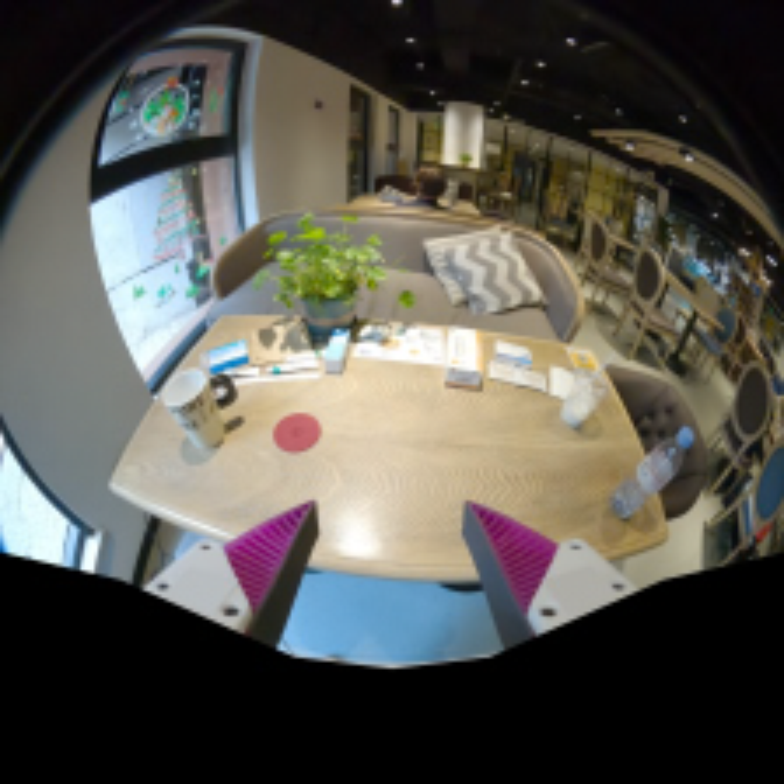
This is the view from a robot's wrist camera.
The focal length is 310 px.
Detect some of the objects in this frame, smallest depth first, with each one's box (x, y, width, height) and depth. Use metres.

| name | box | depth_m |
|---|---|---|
| paper coffee cup | [161, 368, 63, 80] | 0.471 |
| clear plastic cup | [560, 371, 49, 59] | 0.507 |
| black tape roll | [210, 374, 28, 36] | 0.517 |
| red round coaster | [273, 413, 49, 39] | 0.540 |
| potted green plant | [252, 214, 133, 122] | 0.624 |
| white small box | [322, 329, 28, 45] | 0.642 |
| gray zigzag pillow | [444, 234, 102, 81] | 1.295 |
| gray sofa | [206, 210, 378, 133] | 1.497 |
| wooden chair | [581, 217, 53, 91] | 2.298 |

